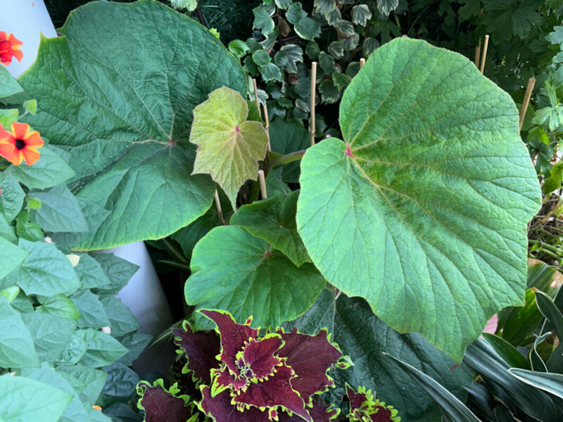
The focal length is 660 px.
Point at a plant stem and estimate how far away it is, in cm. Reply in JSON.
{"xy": [287, 159], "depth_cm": 88.7}
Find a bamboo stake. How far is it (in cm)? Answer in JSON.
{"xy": [312, 101], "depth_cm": 95.6}
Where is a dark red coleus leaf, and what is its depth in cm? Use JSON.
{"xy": [309, 361], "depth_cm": 77.2}
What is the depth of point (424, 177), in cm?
80.2
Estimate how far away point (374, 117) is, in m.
0.824
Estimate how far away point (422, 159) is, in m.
0.804
